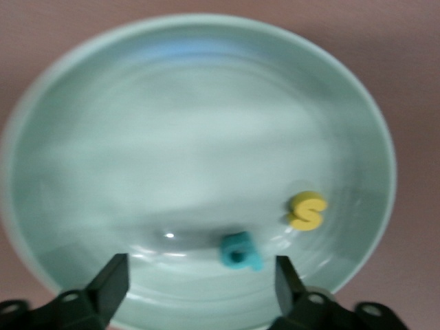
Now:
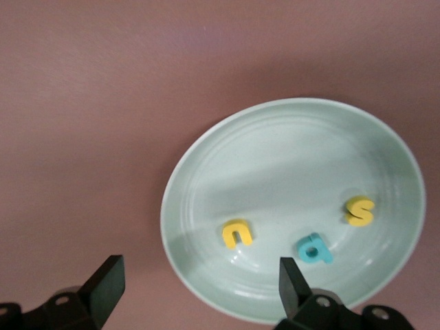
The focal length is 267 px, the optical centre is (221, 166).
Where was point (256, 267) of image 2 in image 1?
[161, 267]
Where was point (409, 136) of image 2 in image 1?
[387, 122]
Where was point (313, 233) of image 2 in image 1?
[242, 232]
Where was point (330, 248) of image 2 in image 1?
[261, 253]
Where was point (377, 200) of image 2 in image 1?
[330, 200]
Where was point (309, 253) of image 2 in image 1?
[233, 257]
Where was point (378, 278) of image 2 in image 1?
hidden
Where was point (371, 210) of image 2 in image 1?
[321, 213]
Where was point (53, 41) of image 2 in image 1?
out of view
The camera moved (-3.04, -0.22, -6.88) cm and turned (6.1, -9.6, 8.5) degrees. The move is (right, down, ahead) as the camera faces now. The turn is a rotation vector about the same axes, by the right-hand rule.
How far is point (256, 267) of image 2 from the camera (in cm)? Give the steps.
In image 1: (161, 267)
Lens distortion: small
Without the rotation = (161, 267) rotated by (-6.1, 9.6, -8.5) degrees = (223, 303)
Shift in y = 303 - 267 = 36 px
Pixels from centre = 303 - 166 = 137 px
Depth = (focal length * move down - pixels from centre * move ahead) / shift = (267 * (-0.22) - 137 * (-6.88)) / 36 = (-58.74 - (-942.56)) / 36 = 883.82 / 36 = 24.6 cm
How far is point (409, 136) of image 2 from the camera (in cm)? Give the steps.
In image 1: (387, 122)
Lens distortion: small
Without the rotation = (387, 122) rotated by (-6.1, 9.6, -8.5) degrees = (445, 117)
Shift in x = 445 - 409 = 36 px
Pixels from centre = 445 - 221 = 224 px
Depth = (focal length * move right - pixels from centre * move ahead) / shift = (267 * (-3.04) - 224 * (-6.88)) / 36 = (-811.68 - (-1541.12)) / 36 = 729.44 / 36 = 20.3 cm
